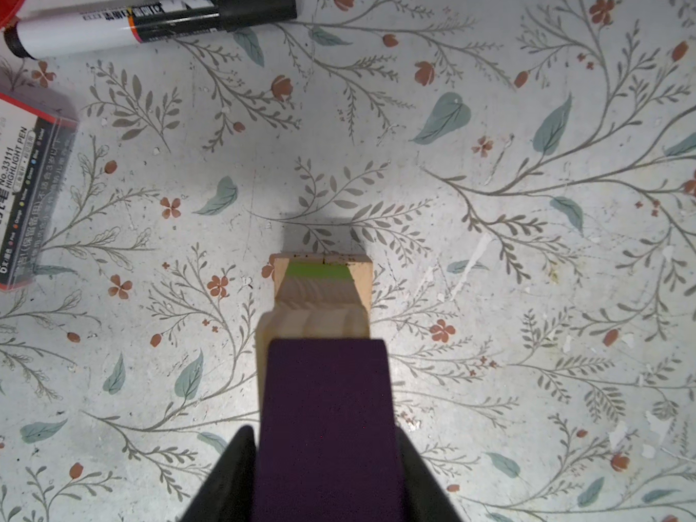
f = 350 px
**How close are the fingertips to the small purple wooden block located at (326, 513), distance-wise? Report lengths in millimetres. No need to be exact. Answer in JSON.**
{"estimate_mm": 31}

